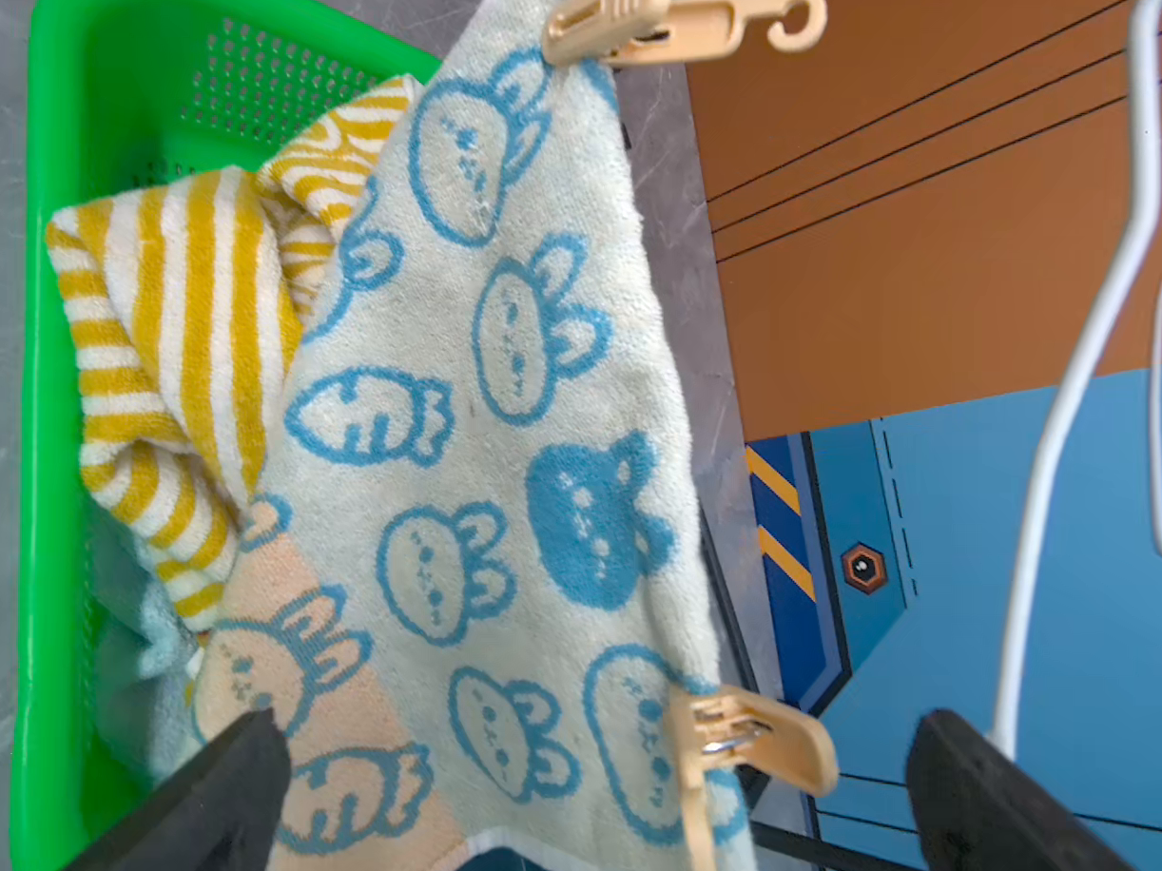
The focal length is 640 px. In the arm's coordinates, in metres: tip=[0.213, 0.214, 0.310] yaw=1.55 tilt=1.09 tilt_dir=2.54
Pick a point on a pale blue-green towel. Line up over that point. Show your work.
Pale blue-green towel: pixel (154, 614)
Spot straight below the gripper: (135, 677)
Error right in the image: about 0.001 m
Error up in the image: about 0.023 m
Image right, in the arm's axes = (cos(yaw), sin(yaw)) = (cos(1.55), sin(1.55)) = (0.021, 1.000)
Image up, in the arm's axes = (-sin(yaw), cos(yaw)) = (-1.000, 0.021)
Move = error right * image right + error up * image up = 0.001 * (0.021, 1.000) + 0.023 * (-1.000, 0.021) = (-0.023, 0.001) m
New position = tip + move = (0.213, 0.214) + (-0.023, 0.001) = (0.190, 0.215) m
Length of the move = sqrt((-0.023)^2 + 0.001^2) = 0.023 m
Lined up before the move (within 0.02 m)? 0.023 >= 0.02, so no
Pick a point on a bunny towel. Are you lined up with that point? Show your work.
Bunny towel: pixel (494, 416)
Spot straight below the gripper: (135, 677)
Error right in the image: about 0.042 m
Error up in the image: about 0.077 m
Image right, in the arm's axes = (cos(yaw), sin(yaw)) = (cos(1.55), sin(1.55)) = (0.021, 1.000)
Image up, in the arm's axes = (-sin(yaw), cos(yaw)) = (-1.000, 0.021)
Move = error right * image right + error up * image up = 0.042 * (0.021, 1.000) + 0.077 * (-1.000, 0.021) = (-0.076, 0.044) m
New position = tip + move = (0.213, 0.214) + (-0.076, 0.044) = (0.137, 0.258) m
Length of the move = sqrt((-0.076)^2 + 0.044^2) = 0.088 m
Lined up (within 0.02 m)? 0.088 >= 0.02, so no
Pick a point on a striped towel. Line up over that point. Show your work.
Striped towel: pixel (178, 338)
Spot straight below the gripper: (135, 677)
Error right in the image: about -0.032 m (measured in the arm's xy plane; from this camera angle, the point appears right of the landing spot)
Error up in the image: about 0.103 m
Image right, in the arm's axes = (cos(yaw), sin(yaw)) = (cos(1.55), sin(1.55)) = (0.021, 1.000)
Image up, in the arm's axes = (-sin(yaw), cos(yaw)) = (-1.000, 0.021)
Move = error right * image right + error up * image up = -0.032 * (0.021, 1.000) + 0.103 * (-1.000, 0.021) = (-0.104, -0.030) m
New position = tip + move = (0.213, 0.214) + (-0.104, -0.030) = (0.109, 0.184) m
Length of the move = sqrt((-0.104)^2 + (-0.030)^2) = 0.108 m
Lined up before the move (within 0.02 m)? 0.108 >= 0.02, so no
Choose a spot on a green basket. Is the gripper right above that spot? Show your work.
Green basket: pixel (49, 319)
Spot straight below the gripper: (135, 677)
Error right in the image: about -0.065 m
Error up in the image: about 0.106 m
Image right, in the arm's axes = (cos(yaw), sin(yaw)) = (cos(1.55), sin(1.55)) = (0.021, 1.000)
Image up, in the arm's axes = (-sin(yaw), cos(yaw)) = (-1.000, 0.021)
Move = error right * image right + error up * image up = -0.065 * (0.021, 1.000) + 0.106 * (-1.000, 0.021) = (-0.107, -0.063) m
New position = tip + move = (0.213, 0.214) + (-0.107, -0.063) = (0.106, 0.151) m
Length of the move = sqrt((-0.107)^2 + (-0.063)^2) = 0.124 m
Lined up (within 0.02 m)? 0.124 >= 0.02, so no
